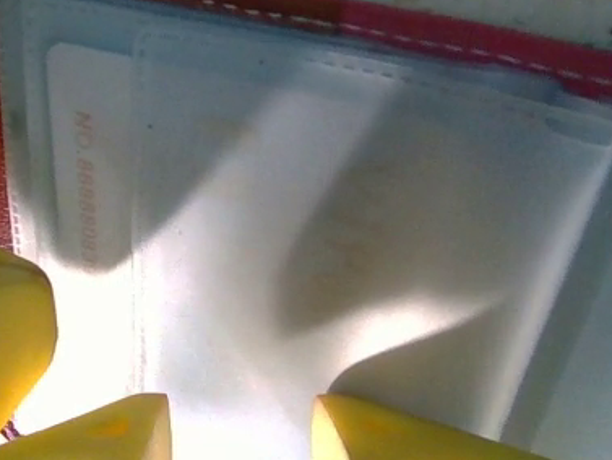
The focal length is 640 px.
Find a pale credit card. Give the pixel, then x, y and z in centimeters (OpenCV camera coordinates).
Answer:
(91, 160), at (-3.2, -1.1, 9.3)

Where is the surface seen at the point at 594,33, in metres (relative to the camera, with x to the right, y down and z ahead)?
(0.030, -0.020, 0.067)

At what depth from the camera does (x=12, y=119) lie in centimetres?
9.6

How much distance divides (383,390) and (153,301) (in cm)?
3.8

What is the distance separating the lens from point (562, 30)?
6.8cm

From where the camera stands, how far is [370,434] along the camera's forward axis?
0.079 meters

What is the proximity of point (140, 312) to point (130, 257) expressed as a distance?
0.40 inches

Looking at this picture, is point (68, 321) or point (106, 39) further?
point (68, 321)

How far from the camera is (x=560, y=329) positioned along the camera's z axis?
8.0 cm

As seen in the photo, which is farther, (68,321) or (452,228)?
(68,321)

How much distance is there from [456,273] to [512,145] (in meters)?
0.017

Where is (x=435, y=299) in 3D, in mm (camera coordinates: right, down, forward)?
(16, 9, 84)

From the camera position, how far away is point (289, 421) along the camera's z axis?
104mm

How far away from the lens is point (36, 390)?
0.126 metres

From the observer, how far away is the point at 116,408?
0.272 feet

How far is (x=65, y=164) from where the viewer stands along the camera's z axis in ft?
0.312

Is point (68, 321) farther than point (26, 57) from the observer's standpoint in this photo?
Yes

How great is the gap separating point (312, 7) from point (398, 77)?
13 millimetres
